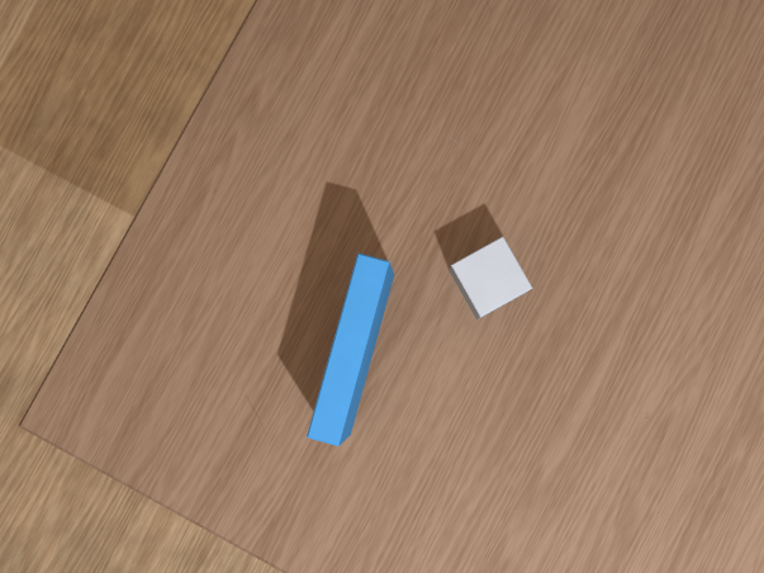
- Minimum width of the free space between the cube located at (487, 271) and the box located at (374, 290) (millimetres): 29
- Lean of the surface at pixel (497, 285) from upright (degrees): 90
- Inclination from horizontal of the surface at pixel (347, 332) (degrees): 0
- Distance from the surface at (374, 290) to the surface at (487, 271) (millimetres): 63
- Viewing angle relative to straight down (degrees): 6
